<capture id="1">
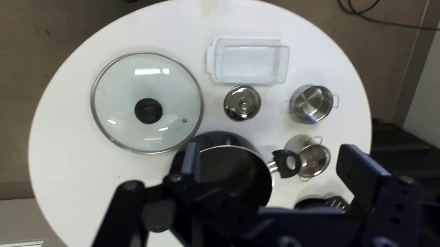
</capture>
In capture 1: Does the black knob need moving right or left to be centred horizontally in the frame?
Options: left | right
right
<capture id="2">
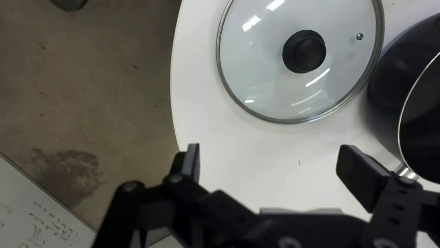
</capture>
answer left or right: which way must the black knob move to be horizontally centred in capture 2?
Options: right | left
left
